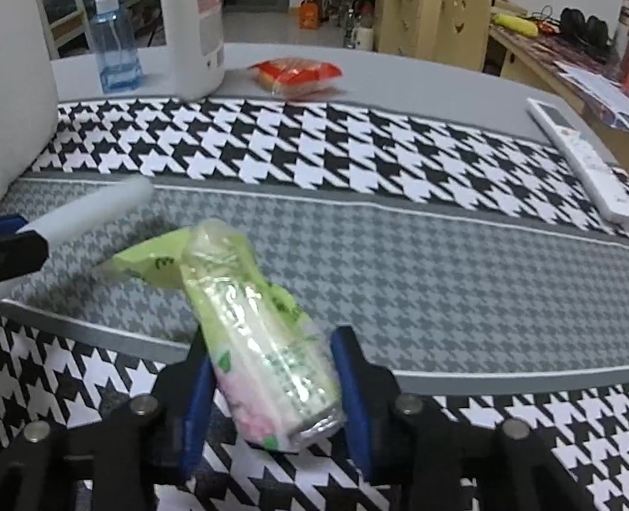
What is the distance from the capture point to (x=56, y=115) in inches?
9.70

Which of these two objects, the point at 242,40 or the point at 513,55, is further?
the point at 242,40

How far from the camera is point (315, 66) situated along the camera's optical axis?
0.978 ft

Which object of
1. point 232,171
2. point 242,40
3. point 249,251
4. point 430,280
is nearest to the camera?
point 249,251

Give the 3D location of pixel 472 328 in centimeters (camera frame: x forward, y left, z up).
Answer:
(17.1, -8.0, -3.7)

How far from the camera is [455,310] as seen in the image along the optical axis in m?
0.18

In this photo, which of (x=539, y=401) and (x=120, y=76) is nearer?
(x=539, y=401)

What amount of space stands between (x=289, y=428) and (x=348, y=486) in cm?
5.9

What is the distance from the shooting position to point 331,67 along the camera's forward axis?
30.3 cm

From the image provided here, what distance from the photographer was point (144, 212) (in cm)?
20.5

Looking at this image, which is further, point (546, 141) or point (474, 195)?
point (546, 141)

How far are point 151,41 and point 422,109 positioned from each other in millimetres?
3080

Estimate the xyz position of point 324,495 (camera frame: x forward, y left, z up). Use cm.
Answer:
(11.9, -0.6, -9.1)

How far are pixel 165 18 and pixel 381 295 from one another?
270 mm

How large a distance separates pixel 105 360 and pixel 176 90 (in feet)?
0.82

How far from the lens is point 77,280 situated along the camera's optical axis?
0.553ft

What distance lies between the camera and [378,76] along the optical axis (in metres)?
0.36

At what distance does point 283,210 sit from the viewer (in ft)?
0.70

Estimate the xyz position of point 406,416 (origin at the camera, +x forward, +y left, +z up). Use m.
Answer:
(0.075, -0.021, -0.036)

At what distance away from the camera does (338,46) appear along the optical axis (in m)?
2.54

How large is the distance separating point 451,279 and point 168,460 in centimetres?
16.6

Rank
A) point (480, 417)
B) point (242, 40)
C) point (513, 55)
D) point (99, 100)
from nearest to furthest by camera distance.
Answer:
point (480, 417) → point (99, 100) → point (513, 55) → point (242, 40)

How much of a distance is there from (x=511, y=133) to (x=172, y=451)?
0.37m
